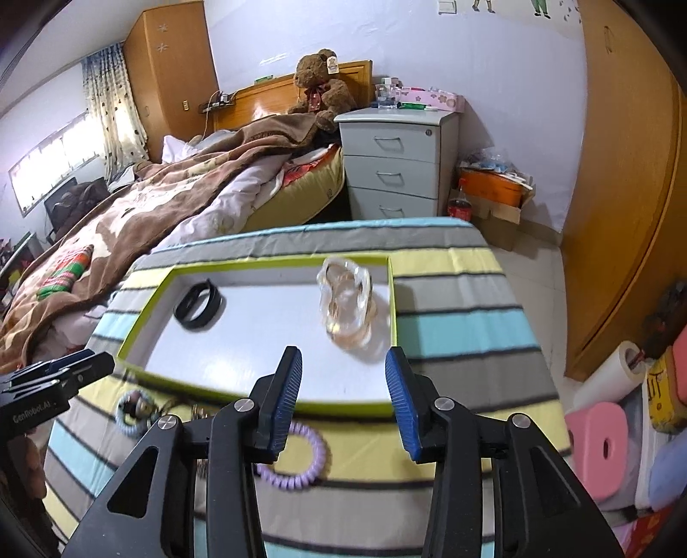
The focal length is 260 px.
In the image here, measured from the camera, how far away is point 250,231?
765 mm

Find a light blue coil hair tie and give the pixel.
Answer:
(129, 414)

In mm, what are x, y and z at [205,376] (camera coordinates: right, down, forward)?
(-129, 83, 216)

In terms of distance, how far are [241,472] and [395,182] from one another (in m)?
1.013

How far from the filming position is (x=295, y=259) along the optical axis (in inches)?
10.89

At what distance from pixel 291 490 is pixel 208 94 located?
8.197ft

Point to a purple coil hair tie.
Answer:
(301, 459)

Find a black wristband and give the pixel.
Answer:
(199,306)

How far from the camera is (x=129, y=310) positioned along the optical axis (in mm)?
303

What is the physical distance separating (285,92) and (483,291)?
5.511ft

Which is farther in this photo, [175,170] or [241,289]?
[175,170]

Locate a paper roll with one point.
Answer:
[610, 374]

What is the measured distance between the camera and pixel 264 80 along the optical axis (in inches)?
52.23

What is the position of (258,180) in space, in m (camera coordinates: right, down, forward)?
(-0.268, -0.348, 0.776)

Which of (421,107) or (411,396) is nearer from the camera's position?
(411,396)

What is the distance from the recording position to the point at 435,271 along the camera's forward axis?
284mm

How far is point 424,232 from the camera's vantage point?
1.120 ft

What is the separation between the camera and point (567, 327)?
0.713 meters

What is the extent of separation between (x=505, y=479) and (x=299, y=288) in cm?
26.0

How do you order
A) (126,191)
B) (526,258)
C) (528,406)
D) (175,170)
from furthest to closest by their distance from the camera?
(126,191), (175,170), (526,258), (528,406)

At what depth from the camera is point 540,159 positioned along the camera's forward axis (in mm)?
866
